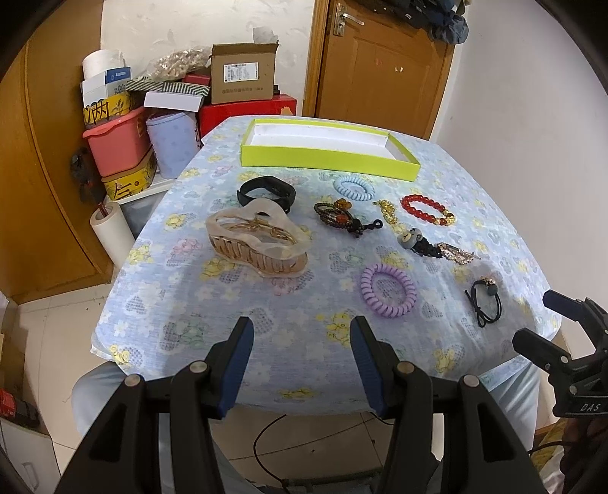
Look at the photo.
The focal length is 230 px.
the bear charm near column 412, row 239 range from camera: 0.22 meters.
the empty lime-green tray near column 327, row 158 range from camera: 0.31 meters.
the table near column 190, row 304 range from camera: 0.16 meters.
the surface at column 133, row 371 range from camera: 0.12 meters.
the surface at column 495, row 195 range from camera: 0.95 meters.
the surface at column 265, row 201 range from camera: 0.19 meters.
